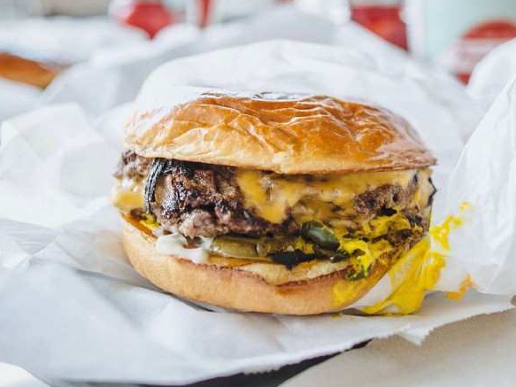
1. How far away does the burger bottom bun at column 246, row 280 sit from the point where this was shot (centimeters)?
The depth is 34.4 cm.
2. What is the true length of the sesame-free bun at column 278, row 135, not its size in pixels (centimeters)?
I'd put the sesame-free bun at column 278, row 135 at 10.2 cm.
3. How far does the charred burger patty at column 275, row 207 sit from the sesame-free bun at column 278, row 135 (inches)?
The distance is about 1.0 in.
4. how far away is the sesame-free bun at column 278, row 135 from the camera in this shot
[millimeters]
It's roughly 343 mm from the lens.
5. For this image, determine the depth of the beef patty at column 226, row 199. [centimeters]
Around 35.2 cm.
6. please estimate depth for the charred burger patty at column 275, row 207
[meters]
Estimated at 0.348 m.
